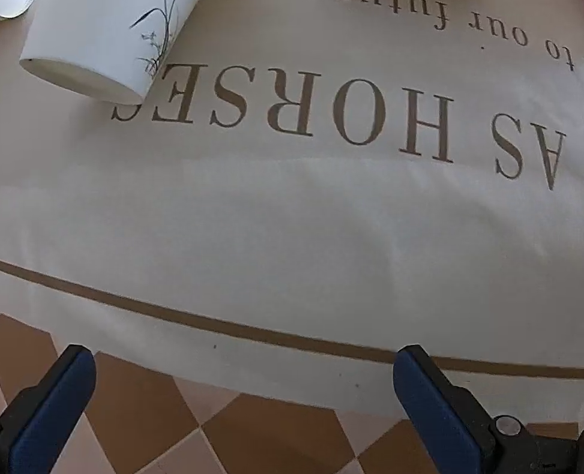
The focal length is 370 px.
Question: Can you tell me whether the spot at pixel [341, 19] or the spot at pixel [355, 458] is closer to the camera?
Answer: That's the spot at pixel [355, 458].

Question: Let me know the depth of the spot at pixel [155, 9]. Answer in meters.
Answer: About 0.104 m.

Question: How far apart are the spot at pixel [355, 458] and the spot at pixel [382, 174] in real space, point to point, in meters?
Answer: Looks like 0.108 m.

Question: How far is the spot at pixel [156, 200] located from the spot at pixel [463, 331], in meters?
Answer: It's about 0.129 m.

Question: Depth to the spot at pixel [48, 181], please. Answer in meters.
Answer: Approximately 0.140 m.

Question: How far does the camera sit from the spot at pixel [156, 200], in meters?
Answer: Approximately 0.136 m.

